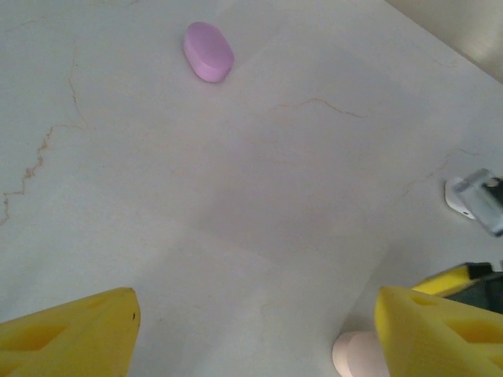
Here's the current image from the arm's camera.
What's the lilac case's width (mm)?
44 millimetres.
